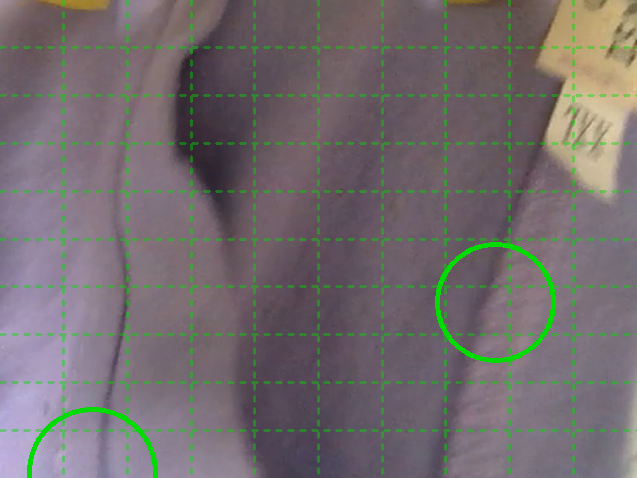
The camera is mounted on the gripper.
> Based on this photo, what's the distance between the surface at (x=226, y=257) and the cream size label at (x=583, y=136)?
roughly 5.0 centimeters
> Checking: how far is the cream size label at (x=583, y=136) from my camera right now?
roughly 8.1 centimeters
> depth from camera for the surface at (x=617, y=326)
roughly 7.9 centimeters
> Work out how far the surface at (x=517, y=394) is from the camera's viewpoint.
roughly 7.8 centimeters
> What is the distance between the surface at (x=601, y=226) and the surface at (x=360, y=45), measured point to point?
roughly 4.0 centimeters
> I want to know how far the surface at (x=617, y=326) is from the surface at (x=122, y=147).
roughly 7.0 centimeters
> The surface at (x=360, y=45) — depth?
roughly 8.4 centimeters
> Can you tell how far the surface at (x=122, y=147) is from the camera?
roughly 8.4 centimeters
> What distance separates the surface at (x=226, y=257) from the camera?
roughly 8.1 centimeters
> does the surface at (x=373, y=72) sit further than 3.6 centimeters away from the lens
yep
